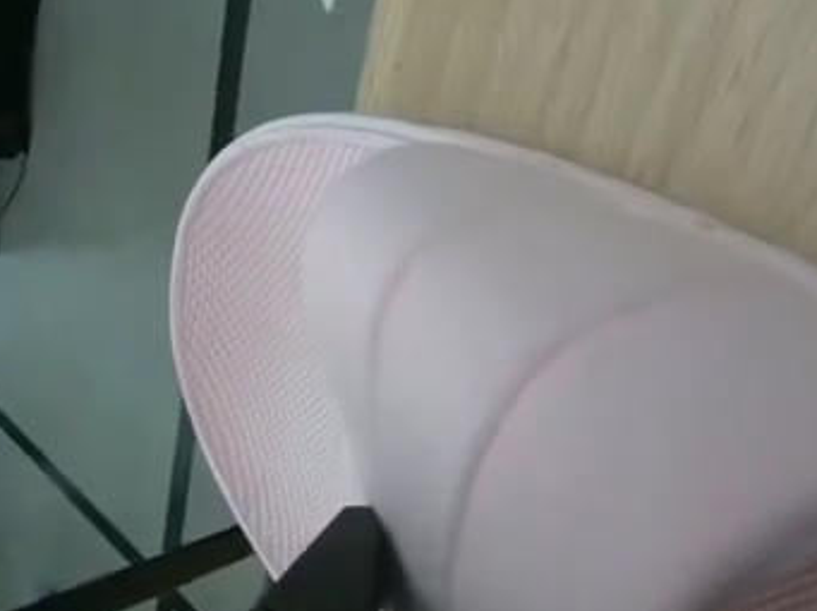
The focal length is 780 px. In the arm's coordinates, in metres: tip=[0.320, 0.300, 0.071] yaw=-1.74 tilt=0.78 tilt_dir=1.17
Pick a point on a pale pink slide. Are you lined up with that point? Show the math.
Pale pink slide: at (585, 386)
Spot straight below the gripper: (529, 504)
Gap right in the picture ≈ 0.025 m
Gap up in the picture ≈ 0.027 m
Picture right, in the arm's axes = (cos(yaw), sin(yaw)) = (cos(-1.74), sin(-1.74)) = (-0.168, -0.986)
Picture up, in the arm's axes = (-sin(yaw), cos(yaw)) = (0.986, -0.168)
Move = gap right × picture right + gap up × picture up = 0.025 × (-0.168, -0.986) + 0.027 × (0.986, -0.168) = (0.022, -0.029) m
Target = tip + move = (0.320, 0.300) + (0.022, -0.029) = (0.342, 0.271) m
Distance to move = √(0.022² + (-0.029)²) = 0.036 m
Lined up (within 0.02 m)? 0.036 ≥ 0.02, so no
